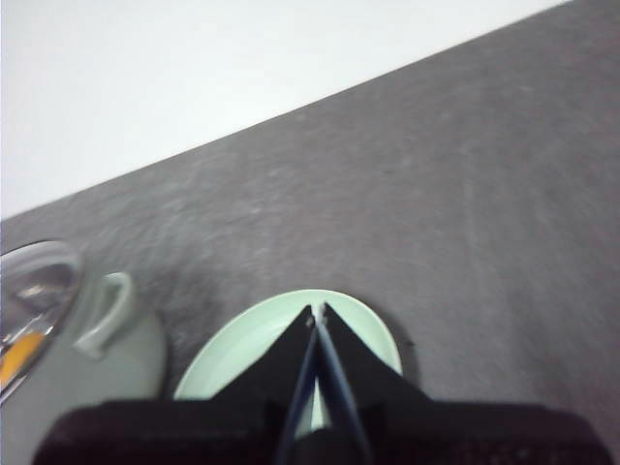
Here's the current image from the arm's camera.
How far does the plate near 243,354 sit to either side of the jaws? Use cm. A rough figure will do. Reply in plain English. -> It comes to 7cm to the left.
Teleop check: in the wrist view, should I jog up or down to line up with the plate near 243,354, and how far? Use cm. A rough figure will do. Reply in plain English. -> Just 18cm down.
Looking down the gripper's axis, how far ahead of the tips is the plate near 243,354? Use cm. A rough figure will do. Reply in plain English. -> 22cm from the fingertips.
